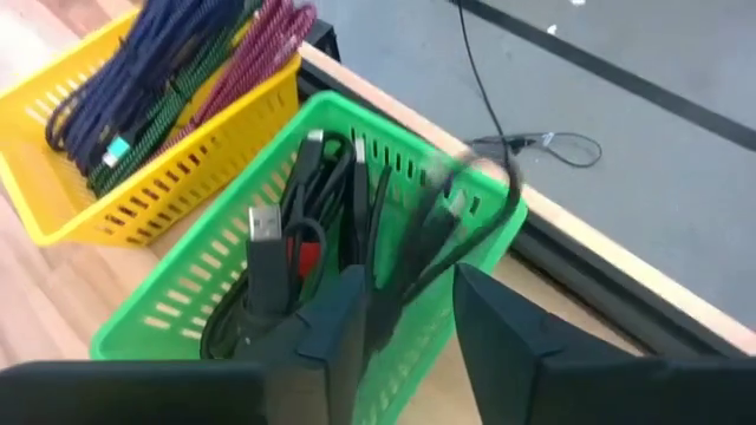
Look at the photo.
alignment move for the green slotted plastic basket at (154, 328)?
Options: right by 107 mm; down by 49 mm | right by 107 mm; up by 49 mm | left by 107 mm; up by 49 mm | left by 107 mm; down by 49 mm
left by 107 mm; down by 49 mm
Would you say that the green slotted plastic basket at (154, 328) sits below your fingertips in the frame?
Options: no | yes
yes
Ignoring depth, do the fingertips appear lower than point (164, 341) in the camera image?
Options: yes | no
no
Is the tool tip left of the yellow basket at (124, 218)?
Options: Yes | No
No
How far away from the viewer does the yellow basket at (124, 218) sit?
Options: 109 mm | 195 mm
195 mm
